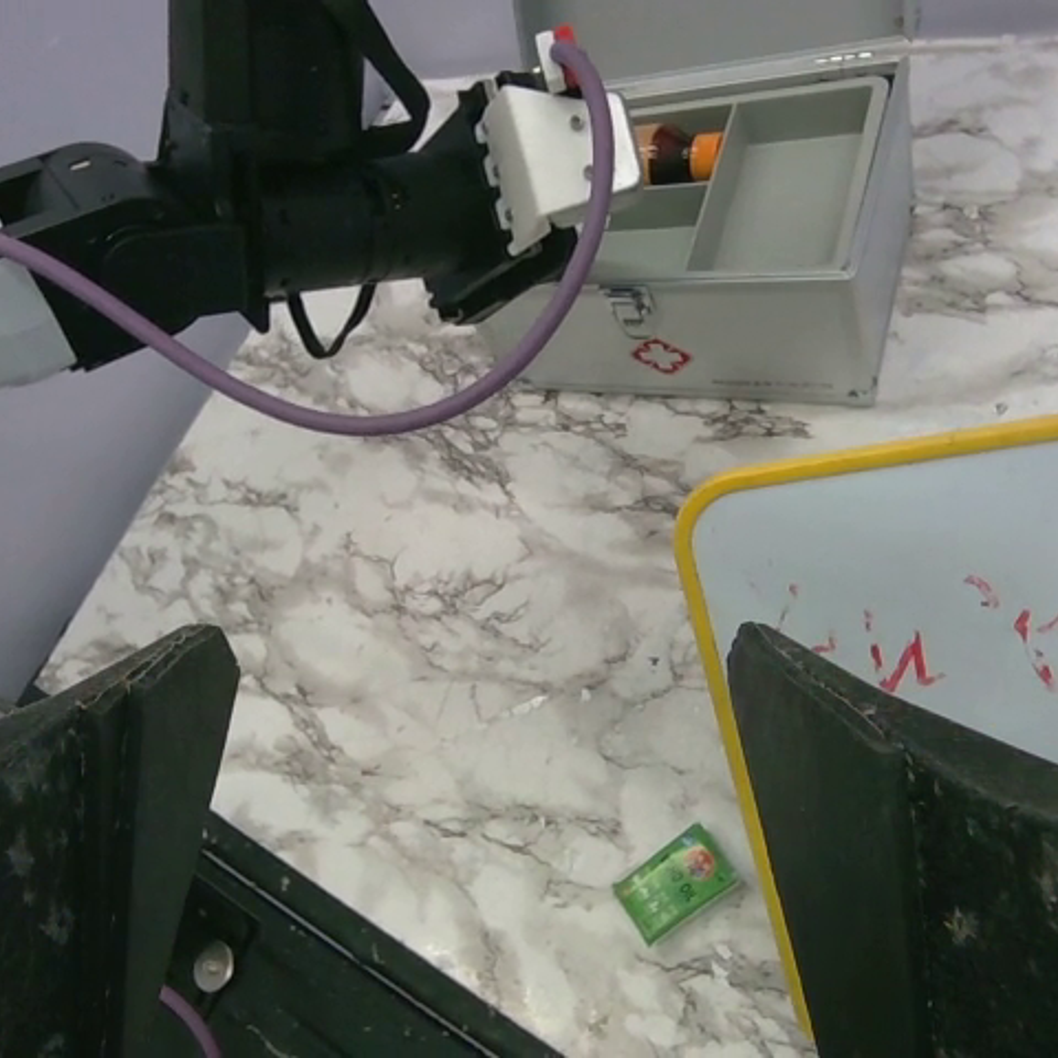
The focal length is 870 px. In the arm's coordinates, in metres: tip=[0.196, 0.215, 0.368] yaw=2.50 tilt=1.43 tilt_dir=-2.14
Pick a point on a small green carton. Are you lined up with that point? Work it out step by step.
Small green carton: at (686, 876)
Where the gripper would land if lowered vertically: (805, 908)
Error right in the picture ≈ -0.053 m
Error up in the picture ≈ 0.017 m
Picture right, in the arm's axes = (cos(yaw), sin(yaw)) = (cos(2.50), sin(2.50)) = (-0.801, 0.598)
Picture up, in the arm's axes = (-sin(yaw), cos(yaw)) = (-0.598, -0.801)
Move = error right × picture right + error up × picture up = -0.053 × (-0.801, 0.598) + 0.017 × (-0.598, -0.801) = (0.032, -0.045) m
Target = tip + move = (0.196, 0.215) + (0.032, -0.045) = (0.228, 0.170) m
Distance to move = √(0.032² + (-0.045)²) = 0.055 m
Lined up (within 0.02 m)? 0.055 ≥ 0.02, so no
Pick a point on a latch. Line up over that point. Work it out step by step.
Latch: at (631, 307)
Where the gripper would land if lowered vertically: (805, 908)
Error right in the picture ≈ -0.025 m
Error up in the picture ≈ 0.309 m
Picture right, in the arm's axes = (cos(yaw), sin(yaw)) = (cos(2.50), sin(2.50)) = (-0.801, 0.598)
Picture up, in the arm's axes = (-sin(yaw), cos(yaw)) = (-0.598, -0.801)
Move = error right × picture right + error up × picture up = -0.025 × (-0.801, 0.598) + 0.309 × (-0.598, -0.801) = (-0.165, -0.262) m
Target = tip + move = (0.196, 0.215) + (-0.165, -0.262) = (0.031, -0.047) m
Distance to move = √((-0.165)² + (-0.262)²) = 0.310 m
Already lined up (within 0.02 m)? 0.310 ≥ 0.02, so no
